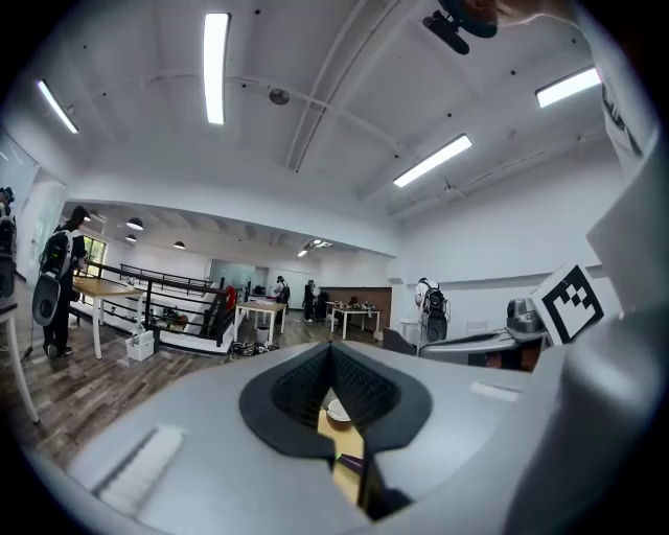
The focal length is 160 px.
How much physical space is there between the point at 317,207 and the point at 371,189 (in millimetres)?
1260

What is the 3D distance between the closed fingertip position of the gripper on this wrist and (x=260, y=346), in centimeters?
298.4

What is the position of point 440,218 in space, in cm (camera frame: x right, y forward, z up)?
(234.4, 299.8, 104.3)

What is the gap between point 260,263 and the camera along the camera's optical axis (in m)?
5.61

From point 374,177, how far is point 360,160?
0.53 m

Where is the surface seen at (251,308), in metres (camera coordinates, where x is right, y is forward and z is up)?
(-1.526, 2.739, -0.791)

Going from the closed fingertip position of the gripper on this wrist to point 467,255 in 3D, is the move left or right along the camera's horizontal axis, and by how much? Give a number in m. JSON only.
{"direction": "right", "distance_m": 2.511}

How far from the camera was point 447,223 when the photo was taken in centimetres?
284.5

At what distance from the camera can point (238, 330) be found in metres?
3.44

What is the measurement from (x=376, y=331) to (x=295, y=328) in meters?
2.44

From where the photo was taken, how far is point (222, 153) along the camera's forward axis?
2.39m

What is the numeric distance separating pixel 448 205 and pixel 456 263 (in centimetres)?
126.9

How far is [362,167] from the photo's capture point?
9.068 ft

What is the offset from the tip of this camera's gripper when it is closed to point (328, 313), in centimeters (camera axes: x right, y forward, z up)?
(-17.7, 625.2, -189.5)

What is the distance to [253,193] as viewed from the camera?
102.91 inches

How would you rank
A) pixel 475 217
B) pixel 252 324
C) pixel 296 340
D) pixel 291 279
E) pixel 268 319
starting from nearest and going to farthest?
1. pixel 475 217
2. pixel 296 340
3. pixel 252 324
4. pixel 268 319
5. pixel 291 279

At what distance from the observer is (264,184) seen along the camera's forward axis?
2717mm

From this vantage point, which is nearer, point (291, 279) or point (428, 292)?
point (428, 292)

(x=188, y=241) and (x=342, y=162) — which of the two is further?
(x=188, y=241)

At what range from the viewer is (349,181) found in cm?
320.6

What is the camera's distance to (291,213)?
286.4 centimetres

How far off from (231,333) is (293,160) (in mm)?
3750

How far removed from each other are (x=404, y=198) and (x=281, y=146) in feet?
9.16

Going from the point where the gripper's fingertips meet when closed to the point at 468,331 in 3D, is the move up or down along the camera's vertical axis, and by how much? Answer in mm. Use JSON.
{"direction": "down", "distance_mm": 945}

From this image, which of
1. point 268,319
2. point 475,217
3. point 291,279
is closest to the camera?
point 475,217

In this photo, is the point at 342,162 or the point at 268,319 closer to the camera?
the point at 342,162

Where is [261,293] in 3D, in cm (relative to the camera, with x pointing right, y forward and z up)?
(-259.0, 547.7, -96.7)
